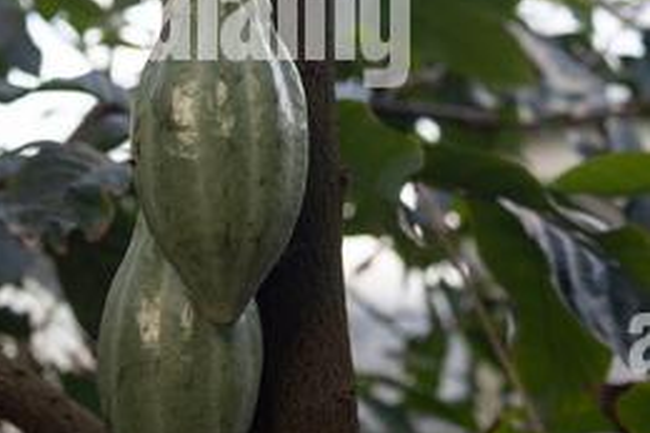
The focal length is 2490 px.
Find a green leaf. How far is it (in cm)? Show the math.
Location: (538, 321)
Edges: (483, 203), (581, 414)
Span in pixels = sqrt((581 - 483)^2 + (414 - 203)^2) = 233 px
Real span: about 14.8 cm
Distance from the camera = focal length * real span / span in pixels = 2490 * 14.8 / 233 = 158.2 cm
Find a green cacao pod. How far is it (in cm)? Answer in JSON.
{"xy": [221, 156], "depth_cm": 111.6}
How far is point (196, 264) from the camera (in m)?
1.120
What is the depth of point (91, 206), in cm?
145.5
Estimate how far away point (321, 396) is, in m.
1.194
